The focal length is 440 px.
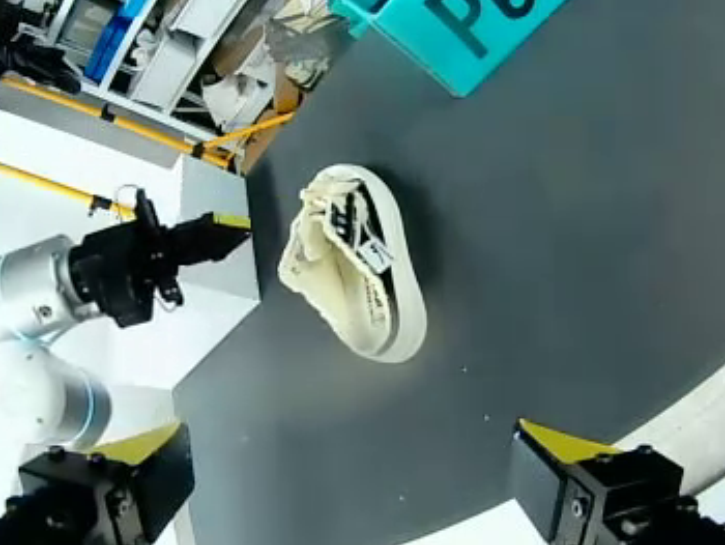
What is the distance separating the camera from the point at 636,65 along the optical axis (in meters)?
0.321

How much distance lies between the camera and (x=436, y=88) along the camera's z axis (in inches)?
19.99

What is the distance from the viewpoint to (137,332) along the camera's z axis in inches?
26.71

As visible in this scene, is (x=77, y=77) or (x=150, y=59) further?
(x=150, y=59)

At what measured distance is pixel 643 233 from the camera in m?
0.298

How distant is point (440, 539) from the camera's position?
1.098m

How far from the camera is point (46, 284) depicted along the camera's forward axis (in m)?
0.344

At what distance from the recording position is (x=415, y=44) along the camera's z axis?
401 millimetres

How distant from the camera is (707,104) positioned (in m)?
0.266

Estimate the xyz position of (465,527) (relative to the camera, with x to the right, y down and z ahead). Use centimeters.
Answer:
(29.3, 71.8, 106.0)

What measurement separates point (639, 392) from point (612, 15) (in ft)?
1.219

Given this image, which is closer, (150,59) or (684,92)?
(684,92)

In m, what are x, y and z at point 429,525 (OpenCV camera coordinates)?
(0.065, 0.239, 0.361)

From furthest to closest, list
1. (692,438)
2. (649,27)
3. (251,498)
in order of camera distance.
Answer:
(692,438) > (251,498) > (649,27)

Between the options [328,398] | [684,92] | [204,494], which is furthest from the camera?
[204,494]

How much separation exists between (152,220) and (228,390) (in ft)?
1.205

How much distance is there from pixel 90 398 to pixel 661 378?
0.553 m

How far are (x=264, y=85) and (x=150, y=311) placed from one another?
2.543 m

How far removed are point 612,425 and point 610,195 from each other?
7.41 inches

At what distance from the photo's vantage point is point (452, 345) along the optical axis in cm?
40.4

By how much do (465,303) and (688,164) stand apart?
24.4 cm

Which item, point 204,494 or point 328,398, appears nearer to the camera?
point 328,398

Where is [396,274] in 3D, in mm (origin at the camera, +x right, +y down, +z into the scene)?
(34, 2, 430)
